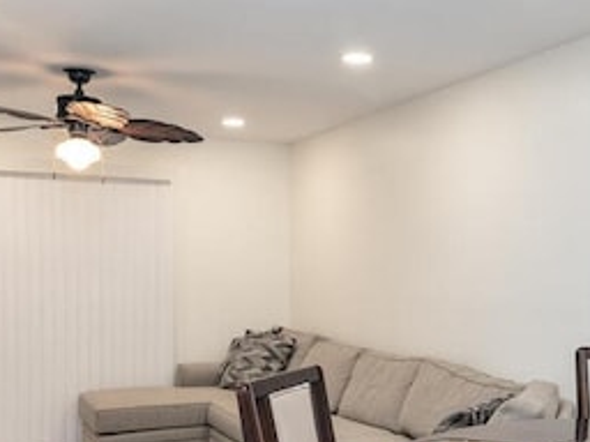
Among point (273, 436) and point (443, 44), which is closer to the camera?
point (273, 436)

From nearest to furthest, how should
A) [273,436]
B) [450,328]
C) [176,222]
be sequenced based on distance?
[273,436] < [450,328] < [176,222]

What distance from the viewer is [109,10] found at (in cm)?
358

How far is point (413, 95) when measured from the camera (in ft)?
16.3

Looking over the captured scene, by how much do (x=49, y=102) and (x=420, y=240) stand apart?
2456 mm

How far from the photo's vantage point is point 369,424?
15.4 ft

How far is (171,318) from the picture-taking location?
21.4 feet

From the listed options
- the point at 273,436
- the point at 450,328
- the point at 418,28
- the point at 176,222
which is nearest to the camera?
the point at 273,436

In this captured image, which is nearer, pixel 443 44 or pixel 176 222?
pixel 443 44

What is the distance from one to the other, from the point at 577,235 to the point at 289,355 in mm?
3138

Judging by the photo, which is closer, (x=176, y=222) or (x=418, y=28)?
(x=418, y=28)

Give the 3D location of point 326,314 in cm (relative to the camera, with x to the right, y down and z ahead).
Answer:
(26, 73, 627)

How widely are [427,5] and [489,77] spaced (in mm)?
1121

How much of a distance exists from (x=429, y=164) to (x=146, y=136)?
1.61 meters

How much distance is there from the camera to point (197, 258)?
264 inches

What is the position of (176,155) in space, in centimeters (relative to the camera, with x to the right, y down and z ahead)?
(-88, -50, 665)

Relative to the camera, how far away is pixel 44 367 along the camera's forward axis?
20.2ft

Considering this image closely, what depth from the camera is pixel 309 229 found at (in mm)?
6575

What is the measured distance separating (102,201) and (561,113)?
3.78 metres

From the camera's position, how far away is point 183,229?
667 cm

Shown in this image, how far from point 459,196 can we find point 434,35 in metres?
1.12

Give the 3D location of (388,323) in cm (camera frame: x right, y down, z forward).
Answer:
(63, 69, 533)

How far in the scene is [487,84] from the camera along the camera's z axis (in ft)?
14.1
